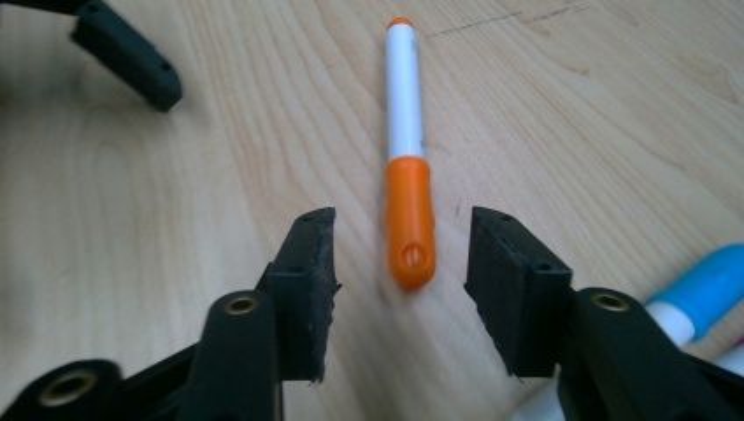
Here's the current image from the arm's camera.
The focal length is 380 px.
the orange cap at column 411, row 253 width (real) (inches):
0.7
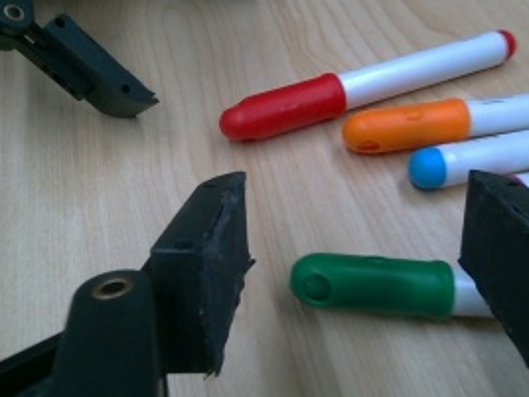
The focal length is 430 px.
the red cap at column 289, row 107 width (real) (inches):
0.6
